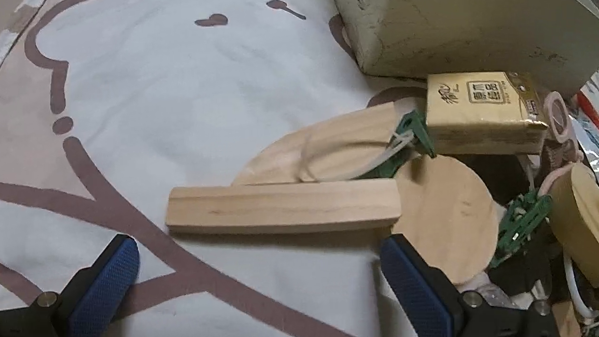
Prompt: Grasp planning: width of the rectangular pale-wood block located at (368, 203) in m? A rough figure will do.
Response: 0.02 m

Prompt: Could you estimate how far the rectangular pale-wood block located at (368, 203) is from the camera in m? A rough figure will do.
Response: 0.11 m

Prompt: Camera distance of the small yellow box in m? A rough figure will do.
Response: 0.12 m

